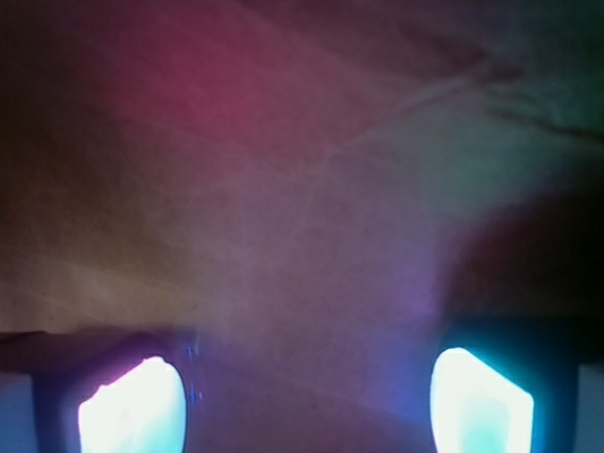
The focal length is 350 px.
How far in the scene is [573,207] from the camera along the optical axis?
2.61 inches

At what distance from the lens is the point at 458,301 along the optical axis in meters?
0.069

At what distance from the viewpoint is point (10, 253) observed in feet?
0.239

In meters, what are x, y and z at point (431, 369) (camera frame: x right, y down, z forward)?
(0.026, 0.029, 0.070)

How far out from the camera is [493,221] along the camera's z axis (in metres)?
0.067

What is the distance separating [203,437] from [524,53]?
0.335 ft

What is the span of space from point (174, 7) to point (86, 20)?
20mm

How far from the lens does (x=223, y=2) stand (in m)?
0.067

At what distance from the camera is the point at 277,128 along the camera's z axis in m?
0.069

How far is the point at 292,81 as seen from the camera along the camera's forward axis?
0.222 feet

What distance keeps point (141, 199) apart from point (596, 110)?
0.093 meters

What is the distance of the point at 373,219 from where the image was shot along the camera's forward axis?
0.069 m

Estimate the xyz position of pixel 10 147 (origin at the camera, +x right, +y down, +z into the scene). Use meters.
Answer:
(-0.065, -0.018, 0.072)

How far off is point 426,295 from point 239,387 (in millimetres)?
43

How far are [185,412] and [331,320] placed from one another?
3.8 cm

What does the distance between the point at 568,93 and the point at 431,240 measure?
1.54 inches

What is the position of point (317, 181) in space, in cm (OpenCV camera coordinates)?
(0.3, -0.9, 6.9)

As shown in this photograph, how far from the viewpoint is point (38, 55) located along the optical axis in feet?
0.230
